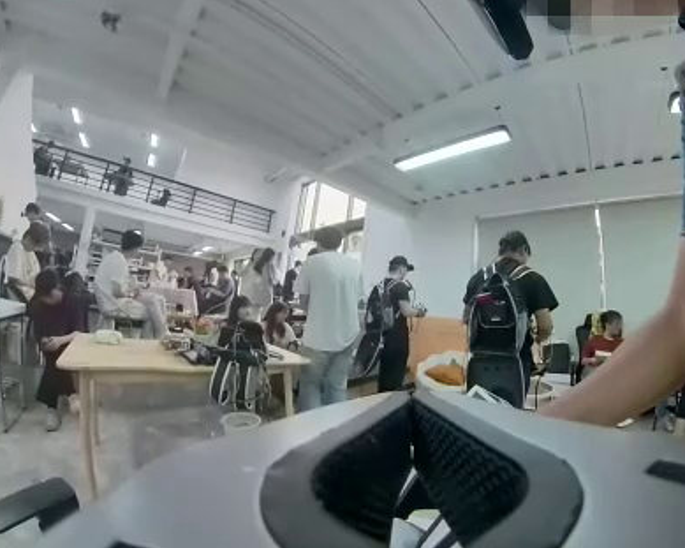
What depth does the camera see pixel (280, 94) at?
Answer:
208.8 cm
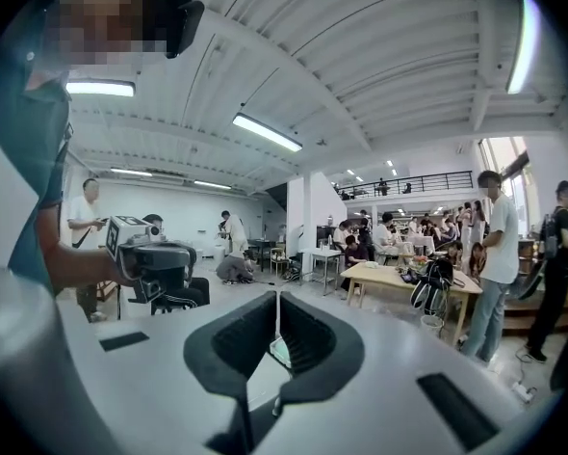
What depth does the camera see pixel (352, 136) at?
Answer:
214.4 cm
